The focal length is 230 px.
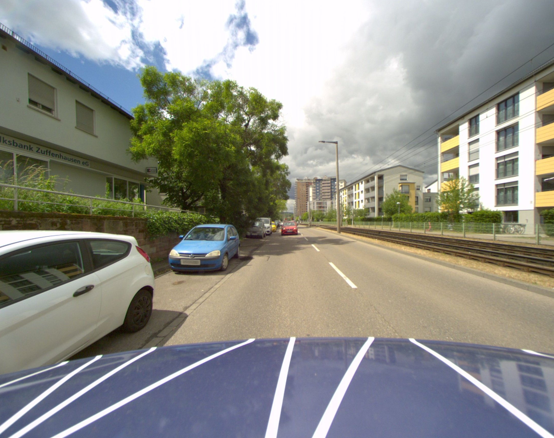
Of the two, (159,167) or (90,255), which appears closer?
(90,255)

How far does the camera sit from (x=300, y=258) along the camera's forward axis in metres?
9.78

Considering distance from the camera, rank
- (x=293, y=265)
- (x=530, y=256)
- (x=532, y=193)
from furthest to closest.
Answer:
(x=532, y=193), (x=530, y=256), (x=293, y=265)

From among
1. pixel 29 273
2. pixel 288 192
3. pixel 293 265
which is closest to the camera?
pixel 29 273

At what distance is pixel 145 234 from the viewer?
7834mm

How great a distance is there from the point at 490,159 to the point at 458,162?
16.1 ft

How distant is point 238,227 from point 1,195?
1217 centimetres

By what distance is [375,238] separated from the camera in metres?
18.1

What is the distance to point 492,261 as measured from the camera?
27.0 ft

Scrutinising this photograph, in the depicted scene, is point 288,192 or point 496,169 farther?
point 288,192

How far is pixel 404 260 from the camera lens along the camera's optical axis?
8323 mm

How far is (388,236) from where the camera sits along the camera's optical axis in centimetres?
1919

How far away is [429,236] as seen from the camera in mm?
18404

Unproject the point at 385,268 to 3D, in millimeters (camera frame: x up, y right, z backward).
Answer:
(-1566, 3503, -7161)

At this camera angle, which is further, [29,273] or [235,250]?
[235,250]

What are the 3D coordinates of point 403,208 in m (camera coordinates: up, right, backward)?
(1.96, 24.46, -42.77)

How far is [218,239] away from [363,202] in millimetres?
64073

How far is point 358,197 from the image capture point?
7073cm

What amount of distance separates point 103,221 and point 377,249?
10.7 meters

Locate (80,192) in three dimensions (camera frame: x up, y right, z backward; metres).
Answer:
(1.33, -10.08, -12.83)

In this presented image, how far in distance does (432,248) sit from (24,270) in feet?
48.5

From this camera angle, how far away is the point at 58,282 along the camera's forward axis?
3269mm

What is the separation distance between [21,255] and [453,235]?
73.3 ft
